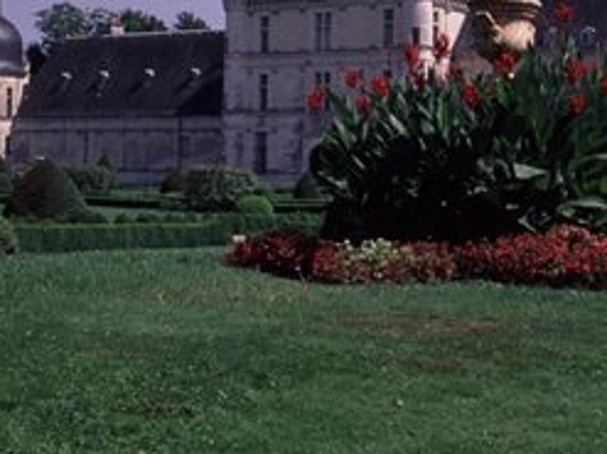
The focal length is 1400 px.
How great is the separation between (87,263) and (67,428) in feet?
24.4

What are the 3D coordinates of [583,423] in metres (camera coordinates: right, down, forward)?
(1.71, 1.21, 8.49)

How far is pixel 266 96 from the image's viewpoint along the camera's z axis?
7973 cm

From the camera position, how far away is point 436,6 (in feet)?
240

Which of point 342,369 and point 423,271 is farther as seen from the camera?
point 423,271

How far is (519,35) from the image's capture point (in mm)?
18077

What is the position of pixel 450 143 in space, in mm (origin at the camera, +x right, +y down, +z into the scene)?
(1662, -942, 15681)

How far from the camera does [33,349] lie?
9.88 m

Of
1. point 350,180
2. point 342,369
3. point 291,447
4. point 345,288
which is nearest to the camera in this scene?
point 291,447

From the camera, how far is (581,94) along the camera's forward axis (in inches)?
603

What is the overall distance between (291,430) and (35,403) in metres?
1.61

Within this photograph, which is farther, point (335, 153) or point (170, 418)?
point (335, 153)

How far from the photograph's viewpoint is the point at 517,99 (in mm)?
15270

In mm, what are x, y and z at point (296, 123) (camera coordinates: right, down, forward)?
(-399, -5766, 78190)

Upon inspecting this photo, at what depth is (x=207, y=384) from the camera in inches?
357

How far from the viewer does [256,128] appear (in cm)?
8021

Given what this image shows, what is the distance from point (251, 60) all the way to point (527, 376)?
71.7m

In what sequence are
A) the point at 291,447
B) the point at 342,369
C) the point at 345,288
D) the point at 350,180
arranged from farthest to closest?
the point at 350,180
the point at 345,288
the point at 342,369
the point at 291,447

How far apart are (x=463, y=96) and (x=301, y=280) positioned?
3115 mm

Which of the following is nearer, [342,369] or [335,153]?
[342,369]

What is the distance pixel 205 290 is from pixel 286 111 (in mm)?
66257

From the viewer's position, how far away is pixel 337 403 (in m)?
8.73

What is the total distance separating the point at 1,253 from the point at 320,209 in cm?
1915
